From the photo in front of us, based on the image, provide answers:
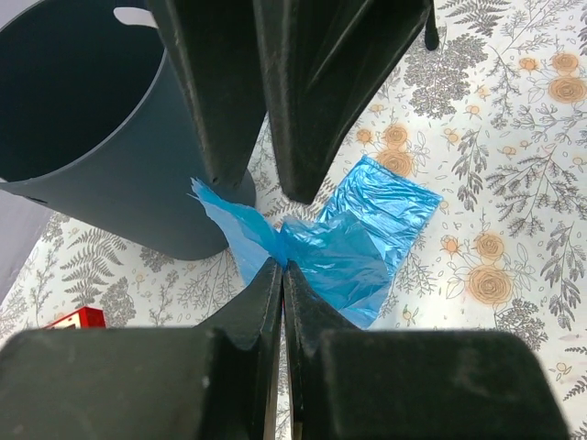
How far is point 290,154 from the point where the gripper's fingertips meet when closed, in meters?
0.06

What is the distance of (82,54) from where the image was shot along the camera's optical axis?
1.130ft

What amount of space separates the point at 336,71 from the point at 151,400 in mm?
109

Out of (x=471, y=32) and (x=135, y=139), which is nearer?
(x=135, y=139)

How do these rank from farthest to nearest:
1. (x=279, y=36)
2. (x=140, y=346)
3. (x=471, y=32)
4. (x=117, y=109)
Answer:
(x=471, y=32) → (x=117, y=109) → (x=279, y=36) → (x=140, y=346)

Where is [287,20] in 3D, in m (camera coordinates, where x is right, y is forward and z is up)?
(0.000, 0.092, 0.052)

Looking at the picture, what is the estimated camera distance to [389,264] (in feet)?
1.29

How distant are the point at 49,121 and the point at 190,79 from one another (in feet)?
1.04

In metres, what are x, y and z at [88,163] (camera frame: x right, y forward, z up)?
(-0.126, 0.227, 0.038)

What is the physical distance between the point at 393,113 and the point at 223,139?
1.256ft

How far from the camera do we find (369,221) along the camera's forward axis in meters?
0.42

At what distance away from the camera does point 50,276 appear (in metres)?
0.50

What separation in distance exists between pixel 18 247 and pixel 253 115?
53.9 centimetres

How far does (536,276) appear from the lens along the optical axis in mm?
358

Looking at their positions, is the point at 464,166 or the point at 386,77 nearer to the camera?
the point at 386,77

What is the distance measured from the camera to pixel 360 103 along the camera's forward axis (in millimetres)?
125

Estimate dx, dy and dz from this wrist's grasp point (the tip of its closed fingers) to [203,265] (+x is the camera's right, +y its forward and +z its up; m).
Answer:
(-0.103, 0.301, -0.035)

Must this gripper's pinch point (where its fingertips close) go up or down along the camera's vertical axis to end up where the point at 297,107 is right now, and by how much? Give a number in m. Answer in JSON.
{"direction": "up", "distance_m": 0.052}

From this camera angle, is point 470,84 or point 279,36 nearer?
point 279,36

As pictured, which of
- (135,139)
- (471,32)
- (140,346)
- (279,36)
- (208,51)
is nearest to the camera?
(140,346)

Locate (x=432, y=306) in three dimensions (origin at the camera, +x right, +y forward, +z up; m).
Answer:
(0.151, 0.370, -0.086)

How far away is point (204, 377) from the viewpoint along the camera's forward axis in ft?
0.10

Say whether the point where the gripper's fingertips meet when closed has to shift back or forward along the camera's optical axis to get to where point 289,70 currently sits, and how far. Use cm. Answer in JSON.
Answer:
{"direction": "back", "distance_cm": 5.1}

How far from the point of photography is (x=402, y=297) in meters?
0.38

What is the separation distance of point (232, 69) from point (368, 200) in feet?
1.06

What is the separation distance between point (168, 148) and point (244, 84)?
152 millimetres

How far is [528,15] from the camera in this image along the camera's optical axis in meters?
0.47
